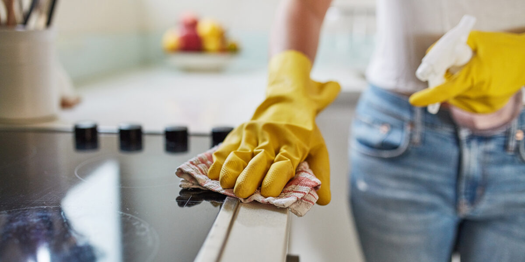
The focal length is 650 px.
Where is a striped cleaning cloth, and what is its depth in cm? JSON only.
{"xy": [288, 197], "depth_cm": 78.1}
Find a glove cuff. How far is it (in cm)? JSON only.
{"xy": [289, 65], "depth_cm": 103.2}
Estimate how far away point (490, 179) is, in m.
1.124
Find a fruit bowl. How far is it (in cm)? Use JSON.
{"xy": [200, 60], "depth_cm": 221.8}
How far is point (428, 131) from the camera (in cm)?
116.8
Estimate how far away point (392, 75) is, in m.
1.192
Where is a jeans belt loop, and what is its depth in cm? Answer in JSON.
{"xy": [417, 125], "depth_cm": 117.2}
